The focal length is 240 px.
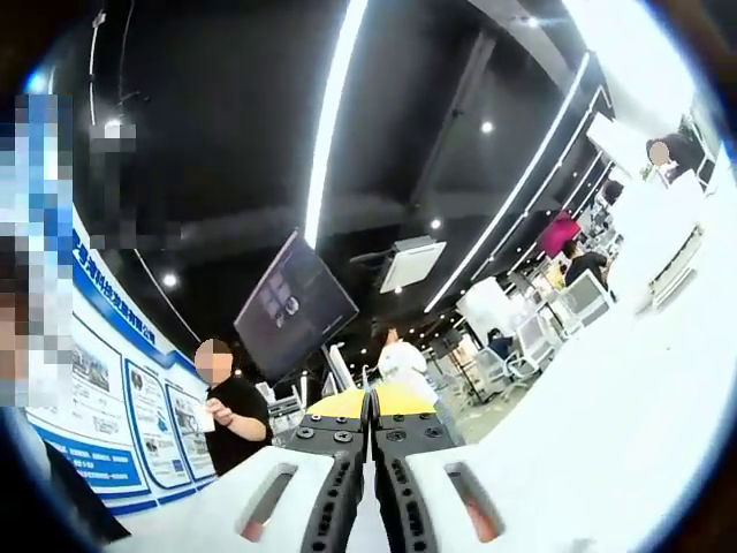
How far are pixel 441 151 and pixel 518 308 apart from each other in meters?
4.442

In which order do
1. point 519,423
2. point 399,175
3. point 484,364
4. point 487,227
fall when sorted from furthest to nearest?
point 487,227 → point 484,364 → point 399,175 → point 519,423

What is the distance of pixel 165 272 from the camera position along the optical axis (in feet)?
6.603

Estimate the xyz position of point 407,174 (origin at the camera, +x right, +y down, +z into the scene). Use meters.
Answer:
(0.443, -1.233, 2.620)

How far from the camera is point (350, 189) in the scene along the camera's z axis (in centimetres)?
250.1

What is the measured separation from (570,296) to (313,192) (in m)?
2.444

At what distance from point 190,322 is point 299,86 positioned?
3.202 metres

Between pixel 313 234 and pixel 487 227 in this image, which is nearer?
pixel 313 234

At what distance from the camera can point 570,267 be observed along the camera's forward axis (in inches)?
69.40

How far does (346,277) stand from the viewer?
3.582m

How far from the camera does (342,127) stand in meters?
1.905

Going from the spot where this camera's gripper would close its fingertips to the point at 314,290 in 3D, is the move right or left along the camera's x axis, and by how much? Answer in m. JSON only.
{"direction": "left", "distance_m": 0.182}

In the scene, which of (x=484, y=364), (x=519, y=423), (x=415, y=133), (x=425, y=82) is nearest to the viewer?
(x=519, y=423)

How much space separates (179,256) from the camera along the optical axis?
2.029m

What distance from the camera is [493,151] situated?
8.896ft

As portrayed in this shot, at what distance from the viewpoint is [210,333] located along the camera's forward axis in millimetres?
3132

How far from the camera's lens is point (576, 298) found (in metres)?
1.609

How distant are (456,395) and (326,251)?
3746 mm

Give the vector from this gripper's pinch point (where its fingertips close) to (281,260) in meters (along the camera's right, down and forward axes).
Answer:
(-0.317, -0.123, 0.682)

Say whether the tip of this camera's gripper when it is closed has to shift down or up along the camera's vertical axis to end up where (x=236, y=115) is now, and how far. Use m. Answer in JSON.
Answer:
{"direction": "up", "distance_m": 1.402}

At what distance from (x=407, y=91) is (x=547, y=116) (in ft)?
8.467

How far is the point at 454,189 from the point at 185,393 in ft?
14.487

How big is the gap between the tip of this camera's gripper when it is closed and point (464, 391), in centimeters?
486.0

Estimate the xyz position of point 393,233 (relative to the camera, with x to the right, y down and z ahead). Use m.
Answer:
(0.334, -0.649, 3.300)

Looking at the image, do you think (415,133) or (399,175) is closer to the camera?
(415,133)

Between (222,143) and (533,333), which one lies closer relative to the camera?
(222,143)

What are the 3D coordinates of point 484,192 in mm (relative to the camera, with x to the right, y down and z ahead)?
(1818, -1379, 3351)
